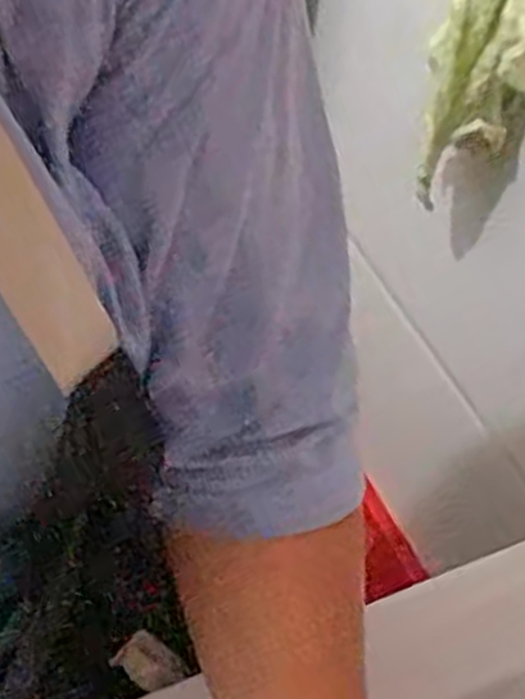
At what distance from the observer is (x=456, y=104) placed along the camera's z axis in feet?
2.168

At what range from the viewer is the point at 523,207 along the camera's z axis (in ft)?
2.398

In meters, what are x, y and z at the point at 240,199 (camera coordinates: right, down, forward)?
(-0.007, -0.043, 0.298)

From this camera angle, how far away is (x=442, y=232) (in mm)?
824

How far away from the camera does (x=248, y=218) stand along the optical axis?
304mm

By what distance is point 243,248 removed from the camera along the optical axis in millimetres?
307

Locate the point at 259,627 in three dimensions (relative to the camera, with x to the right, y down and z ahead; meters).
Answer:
(-0.001, 0.109, 0.349)

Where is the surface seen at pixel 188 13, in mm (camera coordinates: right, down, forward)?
(-19, -81, 251)

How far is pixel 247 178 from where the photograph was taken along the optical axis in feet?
0.979

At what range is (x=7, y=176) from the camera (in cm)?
21.3

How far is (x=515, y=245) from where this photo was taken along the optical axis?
2.471 feet

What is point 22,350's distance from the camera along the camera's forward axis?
241 mm
